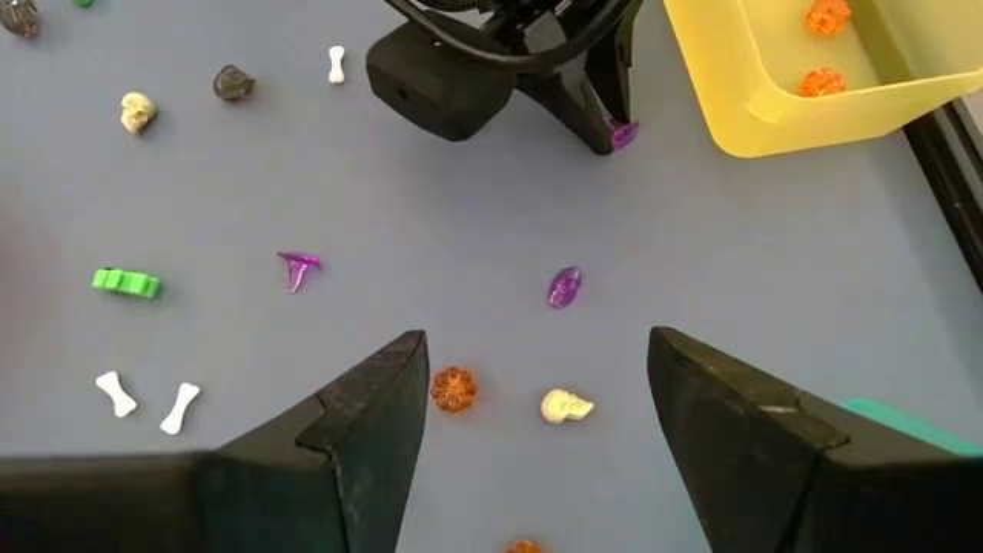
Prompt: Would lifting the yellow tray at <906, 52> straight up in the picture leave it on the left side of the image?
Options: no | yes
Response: no

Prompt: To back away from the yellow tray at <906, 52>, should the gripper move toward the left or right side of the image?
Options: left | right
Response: left

